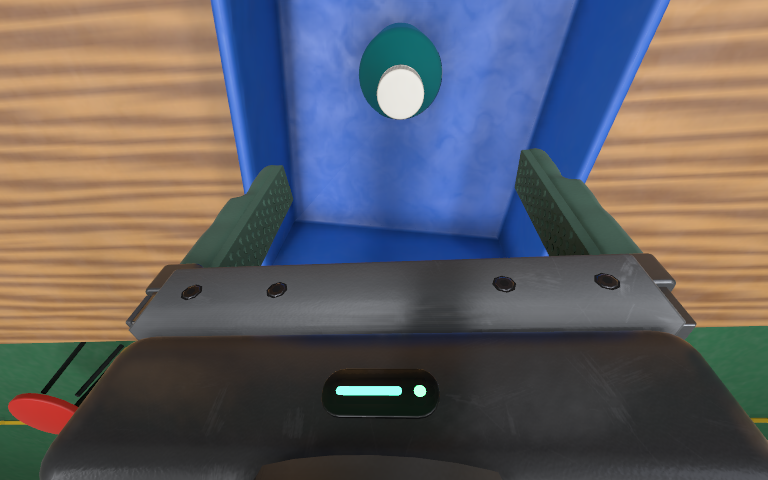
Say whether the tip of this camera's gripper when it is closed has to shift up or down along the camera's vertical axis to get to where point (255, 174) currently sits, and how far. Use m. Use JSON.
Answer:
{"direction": "up", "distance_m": 0.038}

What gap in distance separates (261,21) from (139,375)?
36.8 centimetres

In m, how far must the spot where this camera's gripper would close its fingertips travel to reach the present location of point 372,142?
0.304

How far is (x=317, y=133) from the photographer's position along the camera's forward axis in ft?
1.453

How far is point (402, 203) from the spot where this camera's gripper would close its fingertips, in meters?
0.338

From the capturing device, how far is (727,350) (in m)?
1.824

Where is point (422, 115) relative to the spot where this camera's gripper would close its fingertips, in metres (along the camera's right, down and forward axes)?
(0.042, -0.129, 0.264)

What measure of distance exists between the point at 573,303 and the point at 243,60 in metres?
0.332

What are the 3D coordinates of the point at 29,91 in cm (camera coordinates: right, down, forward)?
(-46.6, -19.5, 43.4)

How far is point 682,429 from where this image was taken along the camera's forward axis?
46 millimetres

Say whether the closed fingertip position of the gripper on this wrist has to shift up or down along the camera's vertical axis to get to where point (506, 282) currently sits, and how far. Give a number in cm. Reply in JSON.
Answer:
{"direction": "down", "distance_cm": 4.0}

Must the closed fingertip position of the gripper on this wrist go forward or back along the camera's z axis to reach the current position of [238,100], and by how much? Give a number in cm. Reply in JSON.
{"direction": "forward", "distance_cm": 13.7}

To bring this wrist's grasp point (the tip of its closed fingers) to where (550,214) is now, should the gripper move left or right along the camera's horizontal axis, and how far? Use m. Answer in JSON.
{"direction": "right", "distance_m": 0.053}

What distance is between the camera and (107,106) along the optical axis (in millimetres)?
441

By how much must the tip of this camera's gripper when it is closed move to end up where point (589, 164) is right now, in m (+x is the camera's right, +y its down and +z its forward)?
(0.190, -0.041, 0.157)

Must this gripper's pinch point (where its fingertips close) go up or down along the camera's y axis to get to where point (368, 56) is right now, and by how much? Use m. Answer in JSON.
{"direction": "up", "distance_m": 0.108}

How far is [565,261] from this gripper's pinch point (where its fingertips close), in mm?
100

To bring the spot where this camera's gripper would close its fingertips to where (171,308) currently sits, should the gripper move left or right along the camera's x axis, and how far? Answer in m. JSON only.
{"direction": "left", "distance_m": 0.055}

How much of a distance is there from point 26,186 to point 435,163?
632 mm

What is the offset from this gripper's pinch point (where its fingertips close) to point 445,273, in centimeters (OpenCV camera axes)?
(0.6, 3.9, -8.6)
